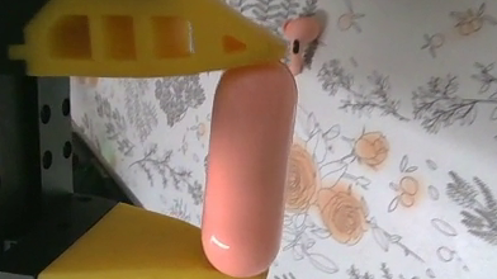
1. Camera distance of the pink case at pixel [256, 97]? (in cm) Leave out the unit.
12.2
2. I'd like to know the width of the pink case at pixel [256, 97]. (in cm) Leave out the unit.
2.0
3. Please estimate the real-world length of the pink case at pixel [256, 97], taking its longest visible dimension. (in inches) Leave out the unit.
2.2
